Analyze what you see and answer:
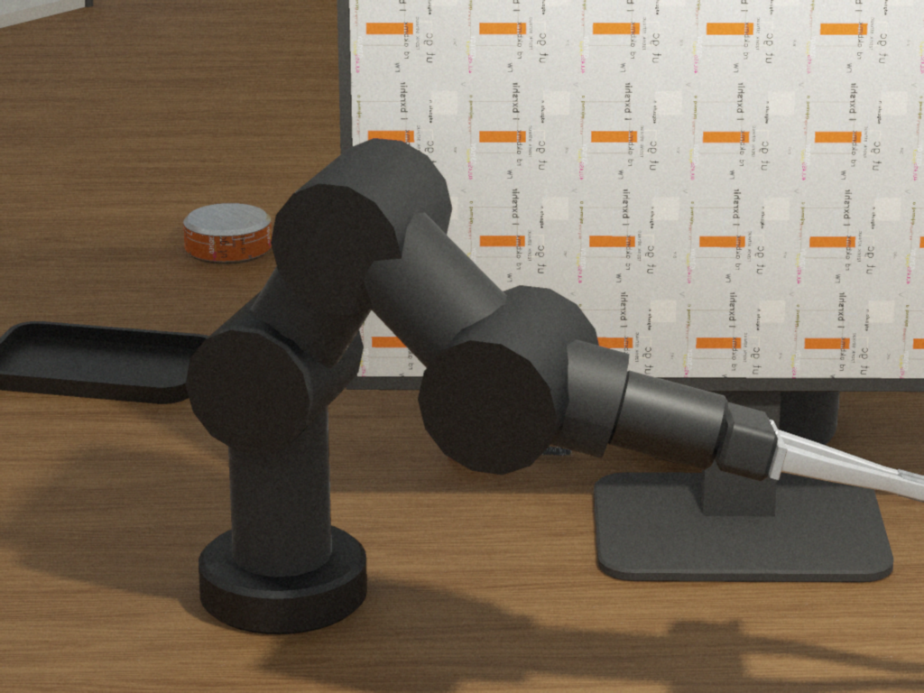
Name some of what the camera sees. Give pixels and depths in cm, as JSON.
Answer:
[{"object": "can", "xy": [227, 234], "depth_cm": 256.3}]

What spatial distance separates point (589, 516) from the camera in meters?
2.07

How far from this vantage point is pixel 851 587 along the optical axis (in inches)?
77.20

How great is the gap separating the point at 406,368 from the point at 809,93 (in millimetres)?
362

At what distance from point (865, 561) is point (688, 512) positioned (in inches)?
5.88

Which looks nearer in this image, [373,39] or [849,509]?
[373,39]

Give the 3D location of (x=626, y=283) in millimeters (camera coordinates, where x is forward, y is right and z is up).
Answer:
(1965, 121, 46)

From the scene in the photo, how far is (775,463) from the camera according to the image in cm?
169.8

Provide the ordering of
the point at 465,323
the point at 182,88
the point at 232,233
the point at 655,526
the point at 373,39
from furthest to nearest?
1. the point at 182,88
2. the point at 232,233
3. the point at 655,526
4. the point at 373,39
5. the point at 465,323

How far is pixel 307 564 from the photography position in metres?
1.91

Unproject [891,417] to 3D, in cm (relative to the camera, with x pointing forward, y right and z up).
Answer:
(224.1, 36.1, -6.0)

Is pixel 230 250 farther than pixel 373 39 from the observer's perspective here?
Yes

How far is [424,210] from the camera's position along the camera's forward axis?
180.0 cm

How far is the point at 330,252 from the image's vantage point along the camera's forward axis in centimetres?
177.4

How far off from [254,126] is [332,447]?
855mm

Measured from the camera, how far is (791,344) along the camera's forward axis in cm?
198.1

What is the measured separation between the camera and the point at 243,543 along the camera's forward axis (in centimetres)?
190.9

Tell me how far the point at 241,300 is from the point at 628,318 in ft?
2.00
